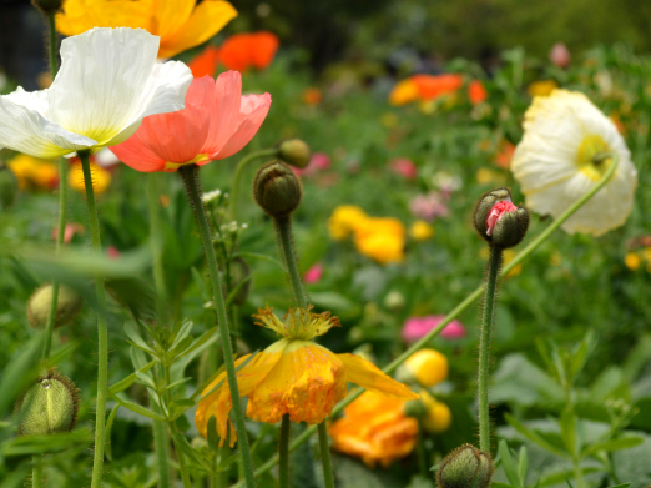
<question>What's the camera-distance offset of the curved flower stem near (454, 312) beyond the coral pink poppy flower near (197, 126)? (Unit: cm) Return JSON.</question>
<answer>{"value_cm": 8.6}</answer>
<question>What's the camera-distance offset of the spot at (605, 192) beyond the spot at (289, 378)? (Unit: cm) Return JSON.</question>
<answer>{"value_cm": 18.5}</answer>
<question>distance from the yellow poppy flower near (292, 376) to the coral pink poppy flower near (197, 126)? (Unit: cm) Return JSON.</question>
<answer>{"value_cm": 10.3}</answer>
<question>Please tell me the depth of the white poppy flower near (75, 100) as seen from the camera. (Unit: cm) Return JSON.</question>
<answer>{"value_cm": 45.4}</answer>
